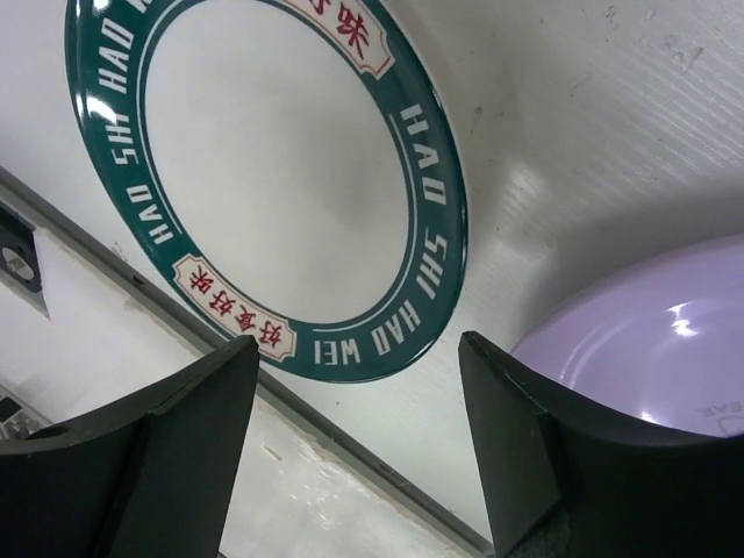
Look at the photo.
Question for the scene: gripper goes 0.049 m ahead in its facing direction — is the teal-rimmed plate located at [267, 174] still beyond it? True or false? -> True.
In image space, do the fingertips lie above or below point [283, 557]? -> Above.
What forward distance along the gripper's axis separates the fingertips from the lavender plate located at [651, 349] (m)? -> 0.005
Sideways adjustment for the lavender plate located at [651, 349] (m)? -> right by 0.105
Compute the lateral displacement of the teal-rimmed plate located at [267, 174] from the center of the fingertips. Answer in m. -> left by 0.038
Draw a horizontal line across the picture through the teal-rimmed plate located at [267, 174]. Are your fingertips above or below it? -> Below.
